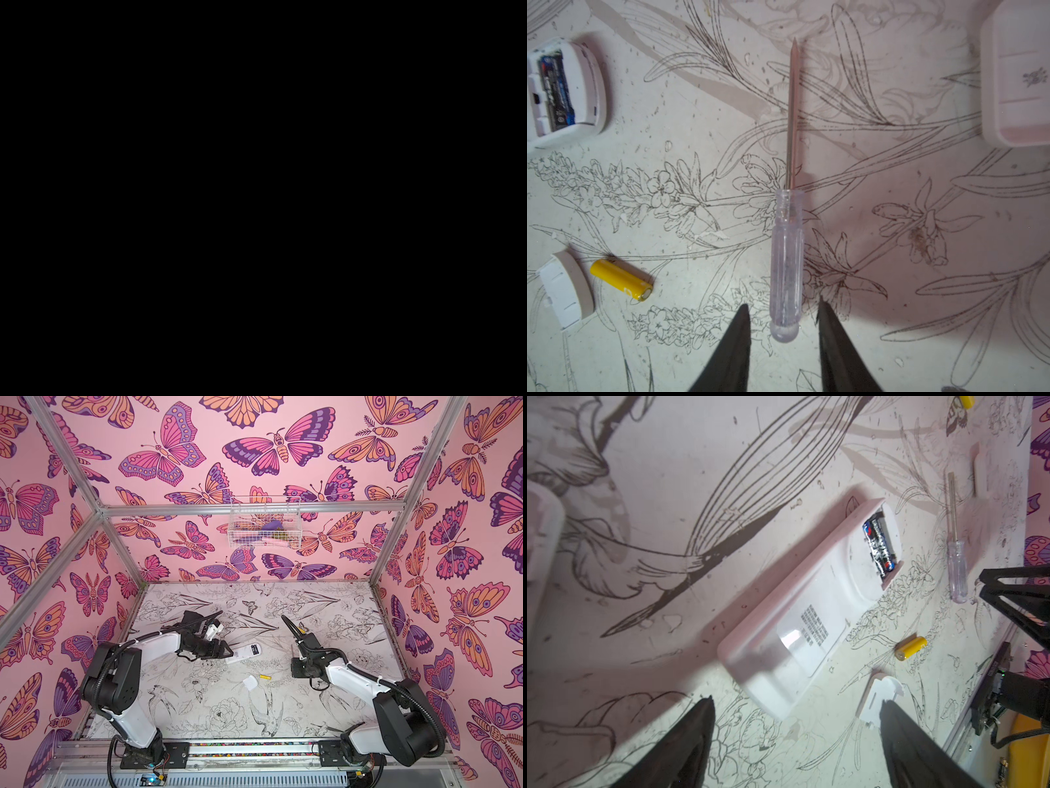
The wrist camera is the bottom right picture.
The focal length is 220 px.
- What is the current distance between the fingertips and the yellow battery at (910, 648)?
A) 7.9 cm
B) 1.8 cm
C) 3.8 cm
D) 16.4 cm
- D) 16.4 cm
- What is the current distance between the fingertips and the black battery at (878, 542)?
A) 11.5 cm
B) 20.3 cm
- A) 11.5 cm
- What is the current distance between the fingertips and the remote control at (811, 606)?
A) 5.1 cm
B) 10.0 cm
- A) 5.1 cm
